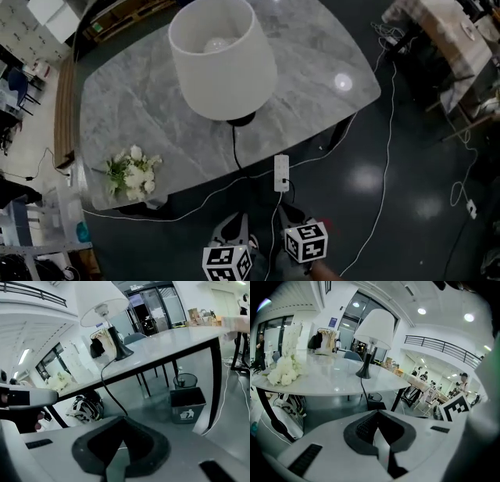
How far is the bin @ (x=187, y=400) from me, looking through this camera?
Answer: Approximately 613 millimetres.
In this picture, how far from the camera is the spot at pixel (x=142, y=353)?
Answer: Approximately 271 millimetres.
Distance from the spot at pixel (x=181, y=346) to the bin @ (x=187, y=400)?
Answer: Approximately 651 millimetres.
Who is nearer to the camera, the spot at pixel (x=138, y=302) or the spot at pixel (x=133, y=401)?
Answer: The spot at pixel (x=133, y=401).
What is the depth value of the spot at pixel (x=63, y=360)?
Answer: Approximately 3044 millimetres.
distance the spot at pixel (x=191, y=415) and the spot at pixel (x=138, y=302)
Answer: Approximately 3950 millimetres.
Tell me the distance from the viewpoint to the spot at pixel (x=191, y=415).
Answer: Approximately 507 millimetres.
